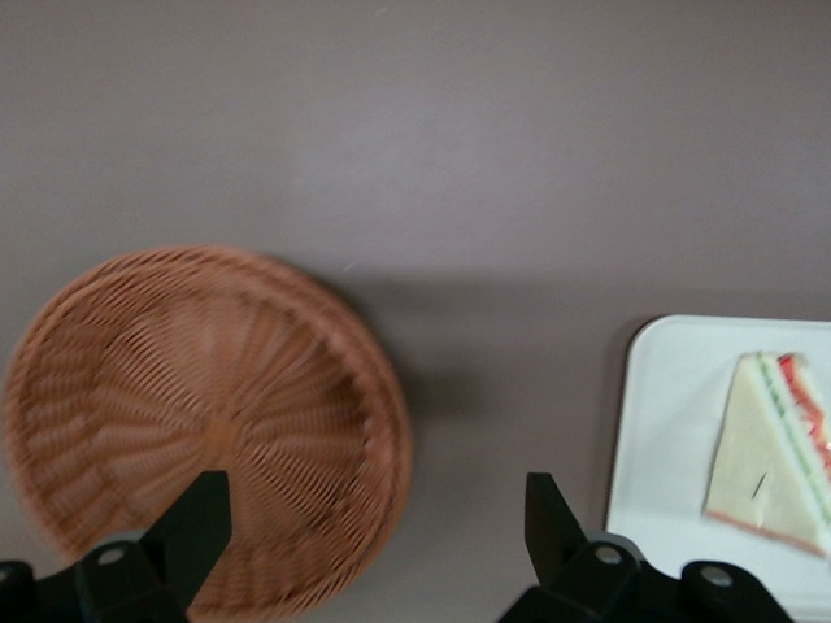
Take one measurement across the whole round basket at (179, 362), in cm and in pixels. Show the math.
Actual size ≈ 28.7 cm
Edge pixels: (24, 337), (398, 517)
Apparent size = √((398 − 24)² + (517 − 337)²) = 415 px
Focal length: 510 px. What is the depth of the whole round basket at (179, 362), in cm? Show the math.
Depth = focal length × actual size ÷ apparent size = 510 × 28.7 ÷ 415 = 35.3 cm
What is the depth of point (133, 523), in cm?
41.0
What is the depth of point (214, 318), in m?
0.382
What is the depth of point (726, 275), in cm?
39.2
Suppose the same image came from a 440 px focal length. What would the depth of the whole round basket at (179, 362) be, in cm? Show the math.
Depth = focal length × actual size ÷ apparent size = 440 × 28.7 ÷ 415 = 30.4 cm
